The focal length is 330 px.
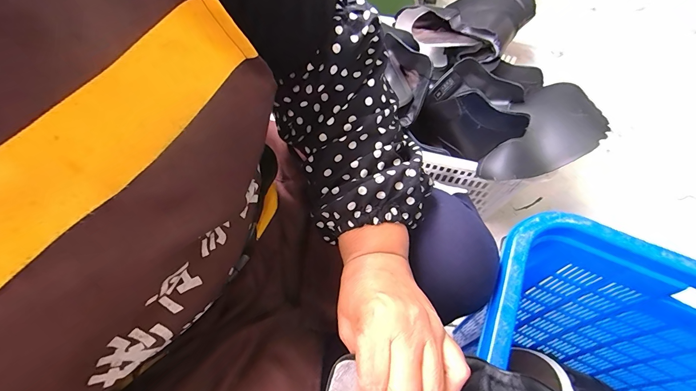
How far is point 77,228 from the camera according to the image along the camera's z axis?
14.6 centimetres

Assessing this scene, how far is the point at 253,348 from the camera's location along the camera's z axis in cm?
30.0

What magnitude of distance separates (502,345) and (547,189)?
2.027 ft

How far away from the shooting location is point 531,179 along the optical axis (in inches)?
22.69

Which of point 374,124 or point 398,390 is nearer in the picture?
point 398,390

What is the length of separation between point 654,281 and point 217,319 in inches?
19.58

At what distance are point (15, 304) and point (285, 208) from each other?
240 millimetres

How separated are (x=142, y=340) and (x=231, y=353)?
0.105 m

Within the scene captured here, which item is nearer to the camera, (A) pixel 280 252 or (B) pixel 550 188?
(A) pixel 280 252

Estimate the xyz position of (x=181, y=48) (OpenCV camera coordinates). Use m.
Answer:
(-0.084, -0.074, 0.166)

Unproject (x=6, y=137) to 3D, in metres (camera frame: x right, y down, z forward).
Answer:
(-0.121, -0.020, 0.116)

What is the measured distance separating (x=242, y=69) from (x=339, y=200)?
0.127 m

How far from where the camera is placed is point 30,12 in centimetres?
11.5

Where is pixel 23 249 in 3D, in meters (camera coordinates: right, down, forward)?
(-0.130, 0.022, 0.132)

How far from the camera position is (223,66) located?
0.617ft

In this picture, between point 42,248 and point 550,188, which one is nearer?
point 42,248

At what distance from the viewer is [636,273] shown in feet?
1.316

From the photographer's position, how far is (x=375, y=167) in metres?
0.299

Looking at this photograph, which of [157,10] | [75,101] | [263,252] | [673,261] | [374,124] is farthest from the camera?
[673,261]

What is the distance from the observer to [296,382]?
0.274 metres

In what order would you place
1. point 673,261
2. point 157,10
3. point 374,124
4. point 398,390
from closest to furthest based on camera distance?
point 157,10
point 398,390
point 374,124
point 673,261

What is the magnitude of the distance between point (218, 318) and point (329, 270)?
0.413ft

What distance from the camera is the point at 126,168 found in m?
0.151
